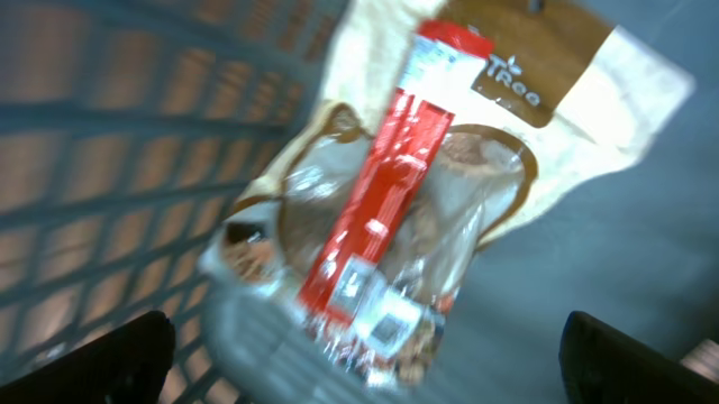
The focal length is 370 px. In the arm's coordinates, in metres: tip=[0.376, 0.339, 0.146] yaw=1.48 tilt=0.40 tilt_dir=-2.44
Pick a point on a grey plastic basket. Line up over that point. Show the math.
Grey plastic basket: at (158, 89)
Spot straight below the gripper: (413, 238)
Error right in the picture: about -0.079 m
Error up in the picture: about 0.066 m
Picture right, in the arm's axes = (cos(yaw), sin(yaw)) = (cos(1.48), sin(1.48)) = (0.091, 0.996)
Picture up, in the arm's axes = (-sin(yaw), cos(yaw)) = (-0.996, 0.091)
Move = error right * picture right + error up * picture up = -0.079 * (0.091, 0.996) + 0.066 * (-0.996, 0.091) = (-0.073, -0.073) m
New position = tip + move = (0.376, 0.339) + (-0.073, -0.073) = (0.303, 0.266) m
Length of the move = sqrt((-0.073)^2 + (-0.073)^2) = 0.103 m
Lined up already (within 0.02 m)? 0.103 >= 0.02, so no
